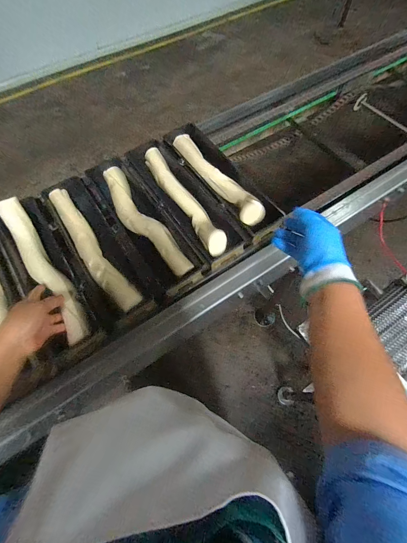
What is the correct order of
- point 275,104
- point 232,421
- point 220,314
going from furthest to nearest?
point 220,314 > point 232,421 > point 275,104

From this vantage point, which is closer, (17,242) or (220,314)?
(17,242)

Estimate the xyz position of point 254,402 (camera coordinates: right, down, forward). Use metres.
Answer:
(0.242, 0.620, 1.238)

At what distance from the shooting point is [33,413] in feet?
1.537

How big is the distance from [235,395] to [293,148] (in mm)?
1125

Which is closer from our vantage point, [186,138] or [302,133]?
[186,138]

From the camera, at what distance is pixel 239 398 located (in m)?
1.260

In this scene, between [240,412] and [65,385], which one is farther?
[240,412]

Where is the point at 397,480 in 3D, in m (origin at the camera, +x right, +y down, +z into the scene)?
(0.159, 0.170, 0.213)

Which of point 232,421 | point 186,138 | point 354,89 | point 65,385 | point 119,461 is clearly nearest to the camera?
point 119,461

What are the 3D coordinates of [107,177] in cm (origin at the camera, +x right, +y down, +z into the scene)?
(-24.3, -23.6, 65.8)

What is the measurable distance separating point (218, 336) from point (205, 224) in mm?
923

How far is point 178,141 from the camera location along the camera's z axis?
704mm

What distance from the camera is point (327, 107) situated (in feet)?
3.194

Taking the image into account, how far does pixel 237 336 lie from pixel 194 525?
1.245 meters

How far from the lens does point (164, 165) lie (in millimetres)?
657

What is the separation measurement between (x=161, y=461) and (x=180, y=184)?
0.559m

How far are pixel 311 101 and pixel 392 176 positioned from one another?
38.0 centimetres

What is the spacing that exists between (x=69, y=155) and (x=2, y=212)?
2.183m

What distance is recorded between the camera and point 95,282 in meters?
0.541

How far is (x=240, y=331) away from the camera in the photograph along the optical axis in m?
1.385

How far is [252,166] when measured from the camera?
94.1cm

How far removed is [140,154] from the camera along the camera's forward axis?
70.2cm
